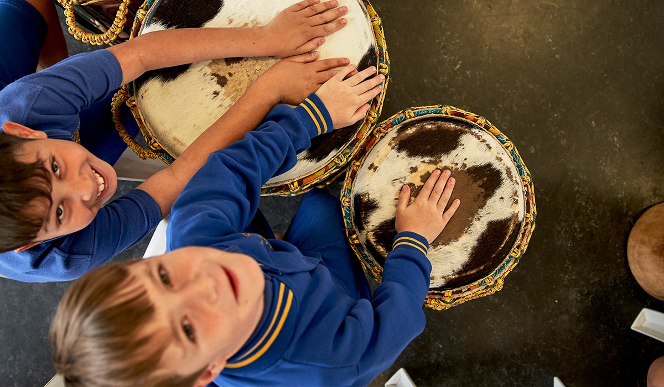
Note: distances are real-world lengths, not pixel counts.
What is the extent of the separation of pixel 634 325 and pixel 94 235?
172cm

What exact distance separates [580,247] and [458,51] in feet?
2.84

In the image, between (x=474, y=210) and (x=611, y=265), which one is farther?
(x=611, y=265)

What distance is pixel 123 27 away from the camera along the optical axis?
1.10 m

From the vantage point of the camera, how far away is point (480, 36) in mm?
1418

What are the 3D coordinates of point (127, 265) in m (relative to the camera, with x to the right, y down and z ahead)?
(-0.33, 0.12, 0.60)

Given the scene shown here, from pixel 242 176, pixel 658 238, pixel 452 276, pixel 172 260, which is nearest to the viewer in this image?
pixel 172 260

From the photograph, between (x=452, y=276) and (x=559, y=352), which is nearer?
(x=452, y=276)

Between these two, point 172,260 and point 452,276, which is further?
point 452,276

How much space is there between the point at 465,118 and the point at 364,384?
25.5 inches

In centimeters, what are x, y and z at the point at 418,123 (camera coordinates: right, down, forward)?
(21, -17, 93)

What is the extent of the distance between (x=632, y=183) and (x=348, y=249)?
3.77 ft

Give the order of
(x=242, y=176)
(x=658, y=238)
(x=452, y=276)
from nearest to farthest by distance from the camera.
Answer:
(x=242, y=176) < (x=452, y=276) < (x=658, y=238)

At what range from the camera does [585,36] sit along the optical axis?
1.39 meters

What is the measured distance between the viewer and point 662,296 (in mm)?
1281

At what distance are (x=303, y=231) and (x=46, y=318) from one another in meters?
1.20

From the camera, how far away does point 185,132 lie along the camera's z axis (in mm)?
892

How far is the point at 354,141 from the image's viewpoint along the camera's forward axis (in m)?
0.93

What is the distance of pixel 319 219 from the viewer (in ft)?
3.28

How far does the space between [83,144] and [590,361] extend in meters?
1.83

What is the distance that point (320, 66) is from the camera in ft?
2.86

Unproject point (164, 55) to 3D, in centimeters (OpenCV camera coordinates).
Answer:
(-38, -32, 86)

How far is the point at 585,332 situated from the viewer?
1.38 metres
